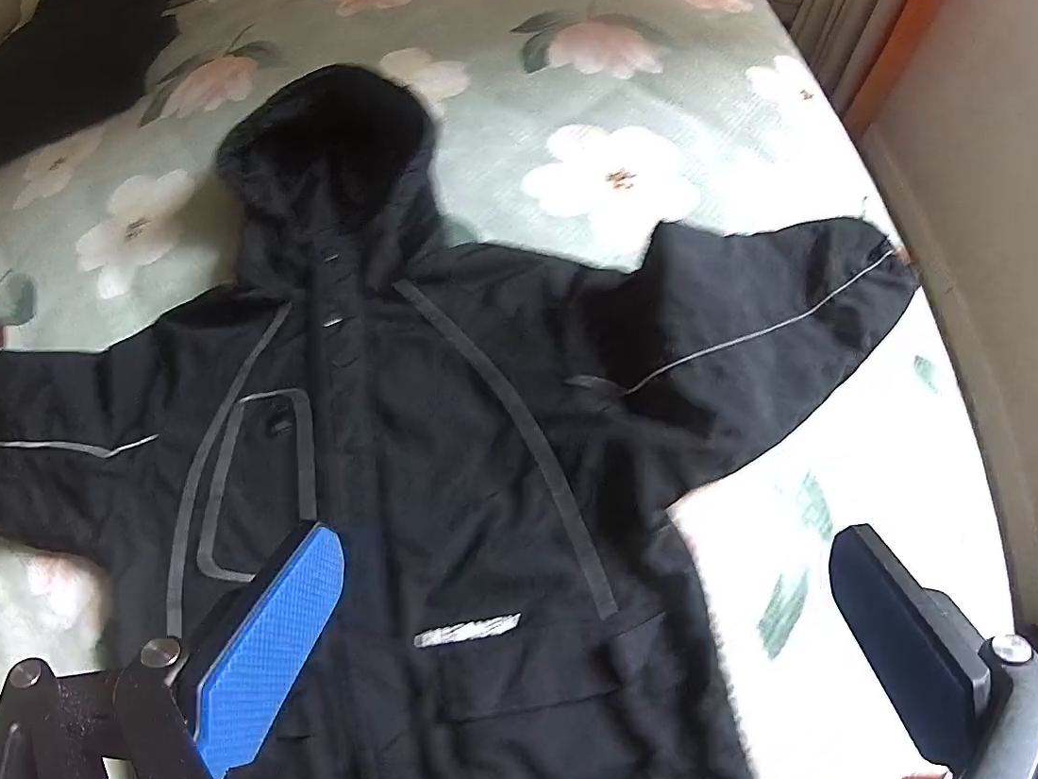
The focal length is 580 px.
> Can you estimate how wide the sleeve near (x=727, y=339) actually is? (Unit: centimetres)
About 22.0cm
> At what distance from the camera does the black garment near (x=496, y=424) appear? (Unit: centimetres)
About 49.4cm
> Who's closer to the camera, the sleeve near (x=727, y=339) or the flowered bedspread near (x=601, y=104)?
The sleeve
